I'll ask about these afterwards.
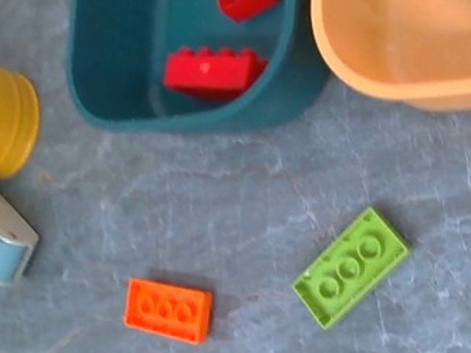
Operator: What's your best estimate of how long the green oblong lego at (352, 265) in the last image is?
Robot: 6.5 centimeters
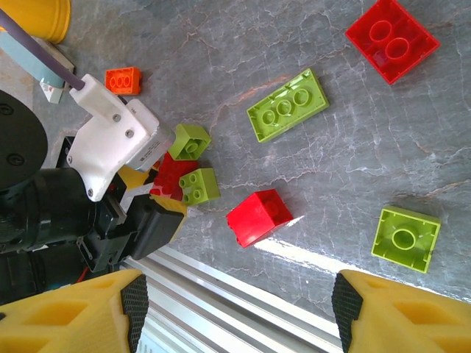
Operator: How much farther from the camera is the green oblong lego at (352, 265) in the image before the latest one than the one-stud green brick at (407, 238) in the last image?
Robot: 12.3 centimeters
